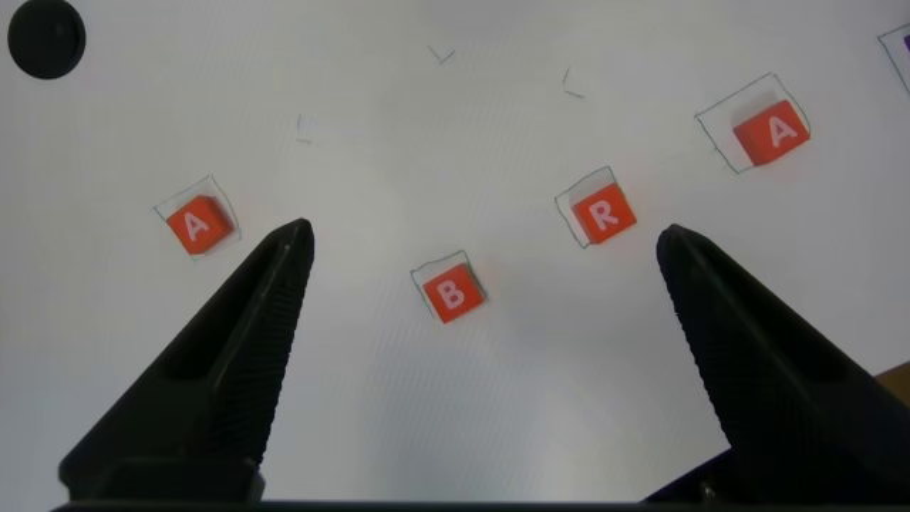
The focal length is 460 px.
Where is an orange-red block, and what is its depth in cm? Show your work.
Location: (452, 292)
Opposite edges: (433, 305), (474, 282)
Apparent span = √((474 − 433)² + (305 − 282)²) = 47 px
Physical span ≈ 3.0 cm
Depth = focal length × physical span ÷ apparent span = 460 × 3.0 ÷ 47 = 29.4 cm
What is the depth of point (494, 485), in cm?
31.4
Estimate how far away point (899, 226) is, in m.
0.293
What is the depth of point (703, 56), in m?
0.298
